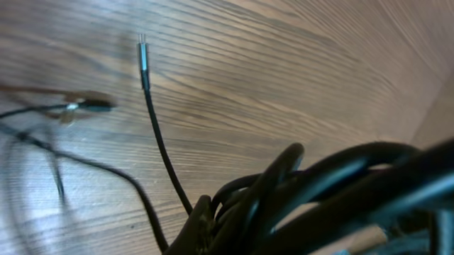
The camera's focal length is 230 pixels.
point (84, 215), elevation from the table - 0.000 meters.
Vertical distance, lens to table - 0.238 meters.
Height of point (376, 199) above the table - 0.220 meters.
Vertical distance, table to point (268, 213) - 0.199 meters.
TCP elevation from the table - 0.178 meters.
